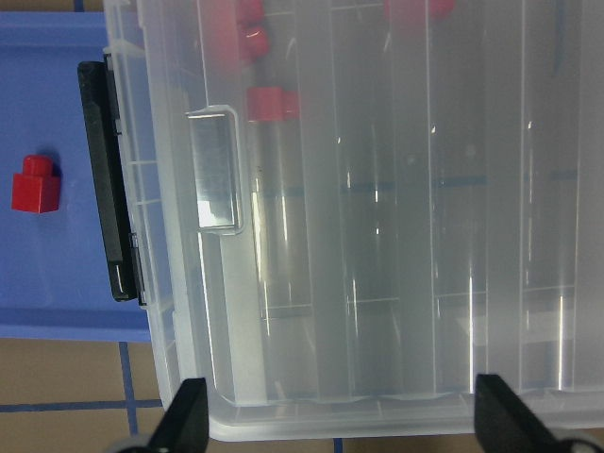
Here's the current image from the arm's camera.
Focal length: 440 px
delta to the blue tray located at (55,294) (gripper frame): left by 294 mm / down by 54 mm / forward by 322 mm
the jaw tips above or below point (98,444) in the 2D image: above
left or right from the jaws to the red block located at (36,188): left
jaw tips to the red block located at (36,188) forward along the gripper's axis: 290 mm
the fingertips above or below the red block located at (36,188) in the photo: below
